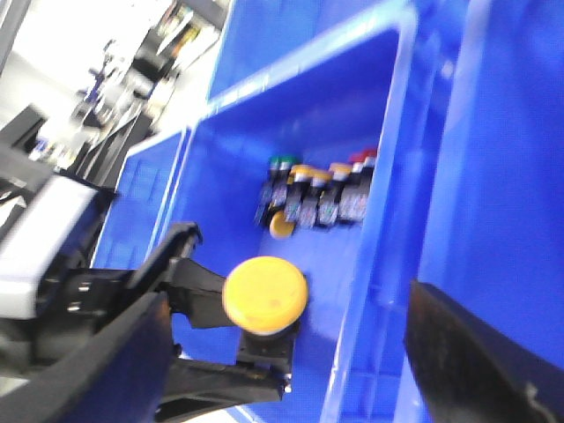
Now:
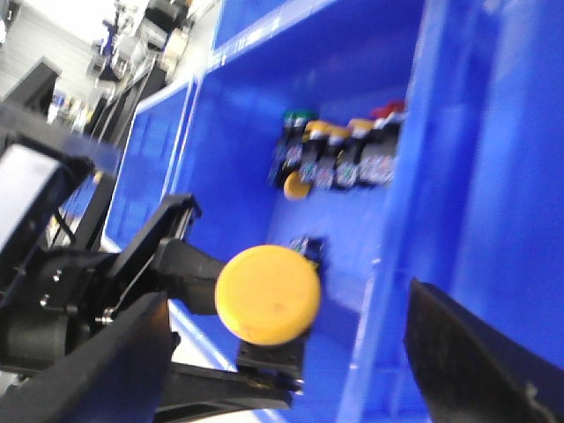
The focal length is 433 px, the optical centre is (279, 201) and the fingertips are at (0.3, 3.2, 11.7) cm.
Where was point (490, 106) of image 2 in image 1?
[443, 149]
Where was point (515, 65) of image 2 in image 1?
[462, 117]
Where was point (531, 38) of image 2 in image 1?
[473, 97]
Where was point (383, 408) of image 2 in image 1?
[360, 410]
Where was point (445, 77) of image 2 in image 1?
[409, 128]
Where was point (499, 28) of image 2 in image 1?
[450, 88]
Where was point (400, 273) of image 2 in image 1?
[373, 289]
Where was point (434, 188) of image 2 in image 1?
[400, 218]
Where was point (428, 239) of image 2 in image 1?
[396, 260]
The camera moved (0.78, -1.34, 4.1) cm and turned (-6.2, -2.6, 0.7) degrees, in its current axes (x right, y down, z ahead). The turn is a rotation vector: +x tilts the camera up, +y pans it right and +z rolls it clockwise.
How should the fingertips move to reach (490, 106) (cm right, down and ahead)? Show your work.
In image 1: (443, 149)
Lens distortion: small
Without the rotation = (443, 149) rotated by (6.2, 2.6, -0.7) degrees = (468, 97)
Shift in x = 468 − 490 = -22 px
Pixels from centre = 468 − 279 = 189 px
Depth = (focal length × move right − pixels from centre × move ahead) ÷ shift = (433 × 0.78 − 189 × 4.1) ÷ (-22) = (337.74 − 774.9) ÷ (-22) = -437.16 ÷ (-22) = 19.9 cm
Right of the camera = (x − centre x) × depth ÷ focal length = (490 − 279) × 19.9 ÷ 433 = 9.7 cm
Down from the camera = (y − centre y) × depth ÷ focal length = (106 − 201) × 19.9 ÷ 433 = -4.4 cm
Offset = (right, down, depth) − fingertips = (9.7, -4.4, 19.9) − (0.3, 3.2, 11.7) = (9.4, -7.6, 8.2) cm
Would closing now pinch that exact spot? no
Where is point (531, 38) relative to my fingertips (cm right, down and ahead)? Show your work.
In image 1: (473, 97)
Lens distortion: small
Without the rotation = (473, 97) rotated by (6.2, 2.6, -0.7) degrees = (502, 40)
Shift in x = 502 − 531 = -29 px
Pixels from centre = 502 − 279 = 223 px
Depth = (focal length × move right − pixels from centre × move ahead) ÷ shift = (433 × 0.78 − 223 × 4.1) ÷ (-29) = (337.74 − 914.3) ÷ (-29) = -576.56 ÷ (-29) = 19.9 cm
Right of the camera = (x − centre x) × depth ÷ focal length = (531 − 279) × 19.9 ÷ 433 = 11.6 cm
Down from the camera = (y − centre y) × depth ÷ focal length = (38 − 201) × 19.9 ÷ 433 = -7.5 cm
Offset = (right, down, depth) − fingertips = (11.6, -7.5, 19.9) − (0.3, 3.2, 11.7) = (11.3, -10.7, 8.2) cm
Would closing now pinch that exact spot? no
